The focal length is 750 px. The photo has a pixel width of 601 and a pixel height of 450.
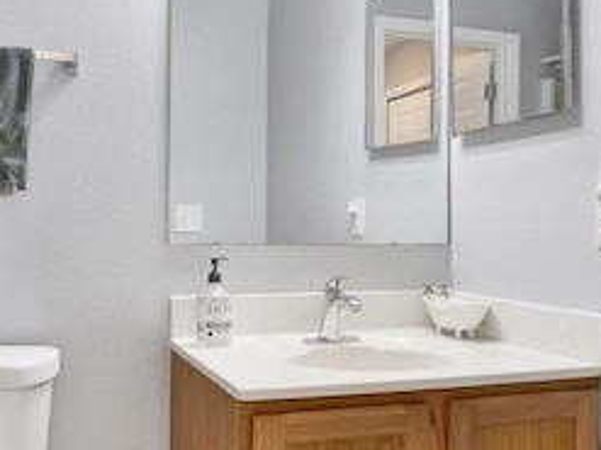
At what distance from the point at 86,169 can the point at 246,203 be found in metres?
0.41

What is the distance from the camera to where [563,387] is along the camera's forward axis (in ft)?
5.13

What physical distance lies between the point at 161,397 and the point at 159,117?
69cm

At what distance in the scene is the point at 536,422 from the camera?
1.54 metres

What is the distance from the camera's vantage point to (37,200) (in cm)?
172

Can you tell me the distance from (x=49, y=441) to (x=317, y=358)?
2.18 ft

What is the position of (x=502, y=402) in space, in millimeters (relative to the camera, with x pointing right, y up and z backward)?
(386, -345, -1506)

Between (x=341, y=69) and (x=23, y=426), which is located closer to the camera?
(x=23, y=426)

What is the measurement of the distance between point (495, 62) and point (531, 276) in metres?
0.52

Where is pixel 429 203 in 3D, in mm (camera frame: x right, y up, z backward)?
(343, 60, -2083)

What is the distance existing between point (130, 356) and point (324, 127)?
0.78 m

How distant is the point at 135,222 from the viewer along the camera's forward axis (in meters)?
1.80

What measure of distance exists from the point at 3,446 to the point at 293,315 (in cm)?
77

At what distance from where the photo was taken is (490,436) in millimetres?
1504

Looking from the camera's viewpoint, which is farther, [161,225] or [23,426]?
[161,225]

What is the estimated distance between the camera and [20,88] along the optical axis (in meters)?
1.66

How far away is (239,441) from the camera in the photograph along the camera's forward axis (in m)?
1.31

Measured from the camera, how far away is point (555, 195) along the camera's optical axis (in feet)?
5.62

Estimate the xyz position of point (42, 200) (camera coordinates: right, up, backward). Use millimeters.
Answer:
(-616, 58, -1723)

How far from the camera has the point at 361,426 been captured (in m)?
1.38
